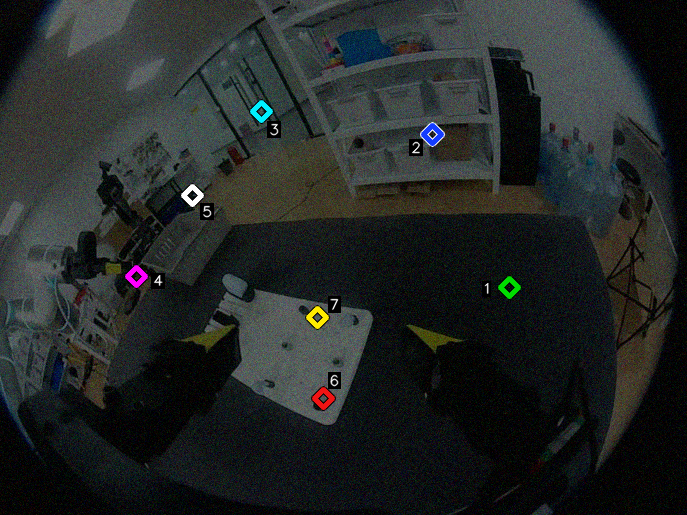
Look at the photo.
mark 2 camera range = 1.31 m
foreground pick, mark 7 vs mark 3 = mark 7
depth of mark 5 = 3.49 m
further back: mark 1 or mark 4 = mark 4
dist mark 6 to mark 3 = 4.12 m
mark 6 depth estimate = 0.23 m
